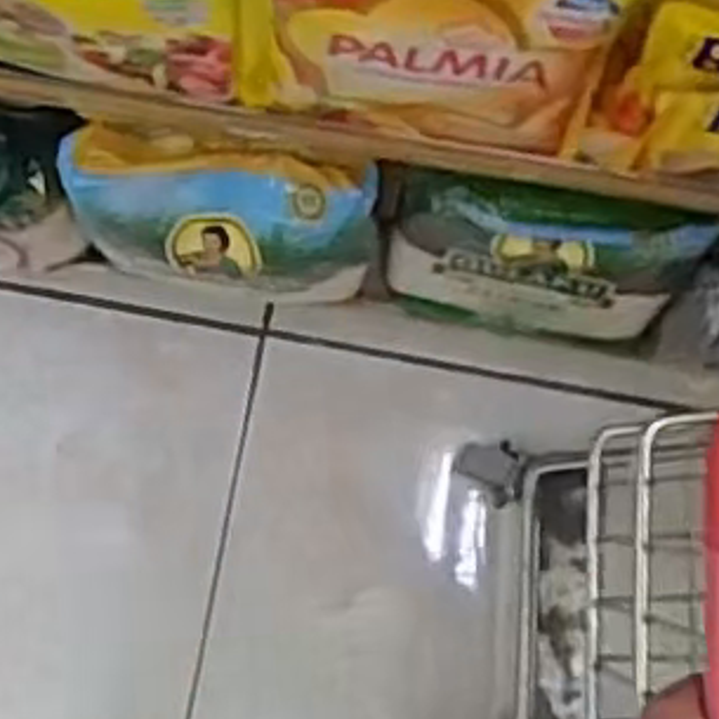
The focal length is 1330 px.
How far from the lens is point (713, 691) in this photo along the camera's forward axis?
378 millimetres

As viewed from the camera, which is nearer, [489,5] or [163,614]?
[489,5]

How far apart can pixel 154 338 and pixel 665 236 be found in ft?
1.38

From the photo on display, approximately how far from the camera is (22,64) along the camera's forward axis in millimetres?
557

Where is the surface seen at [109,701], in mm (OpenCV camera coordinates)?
(-179, 245, 938)

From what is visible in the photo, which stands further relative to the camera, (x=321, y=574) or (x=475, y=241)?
(x=321, y=574)

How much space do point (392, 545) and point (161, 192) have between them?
1.226 ft

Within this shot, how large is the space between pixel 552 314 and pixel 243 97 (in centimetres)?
26.6

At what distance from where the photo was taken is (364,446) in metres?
0.94

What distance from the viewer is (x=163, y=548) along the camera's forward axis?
0.94 meters

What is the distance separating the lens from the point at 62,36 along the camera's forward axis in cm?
52.3

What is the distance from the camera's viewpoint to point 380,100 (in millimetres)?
519

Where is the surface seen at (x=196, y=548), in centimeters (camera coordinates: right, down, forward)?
(-11.7, 13.5, 94.3)

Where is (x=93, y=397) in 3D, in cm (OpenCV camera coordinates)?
(-19.3, 2.7, 95.1)

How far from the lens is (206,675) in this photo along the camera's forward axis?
93.1 centimetres

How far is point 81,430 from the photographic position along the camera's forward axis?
951 millimetres

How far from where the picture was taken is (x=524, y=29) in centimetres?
46.8

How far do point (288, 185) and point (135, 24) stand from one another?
15.9cm

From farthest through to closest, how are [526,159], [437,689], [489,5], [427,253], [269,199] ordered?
[437,689], [427,253], [269,199], [526,159], [489,5]

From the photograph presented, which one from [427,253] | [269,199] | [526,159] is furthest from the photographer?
[427,253]

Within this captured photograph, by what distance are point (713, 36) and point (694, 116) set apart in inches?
1.09

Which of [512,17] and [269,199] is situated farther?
[269,199]

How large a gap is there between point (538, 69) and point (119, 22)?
0.16 meters
